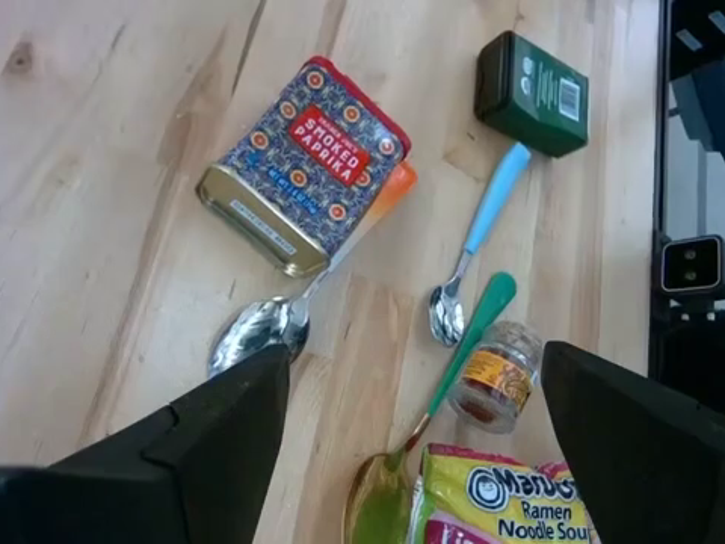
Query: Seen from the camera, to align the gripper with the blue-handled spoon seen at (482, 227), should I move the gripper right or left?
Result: right
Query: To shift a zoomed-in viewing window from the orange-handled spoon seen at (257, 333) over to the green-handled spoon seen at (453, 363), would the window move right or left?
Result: right
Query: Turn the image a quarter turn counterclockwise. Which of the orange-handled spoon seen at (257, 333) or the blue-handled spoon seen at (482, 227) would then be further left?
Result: the blue-handled spoon
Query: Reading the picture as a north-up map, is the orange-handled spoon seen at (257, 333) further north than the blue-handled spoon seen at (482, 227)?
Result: no
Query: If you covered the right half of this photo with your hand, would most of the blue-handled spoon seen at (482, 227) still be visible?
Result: no
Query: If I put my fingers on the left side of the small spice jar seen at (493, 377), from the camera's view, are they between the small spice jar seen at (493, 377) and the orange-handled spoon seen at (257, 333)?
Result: yes
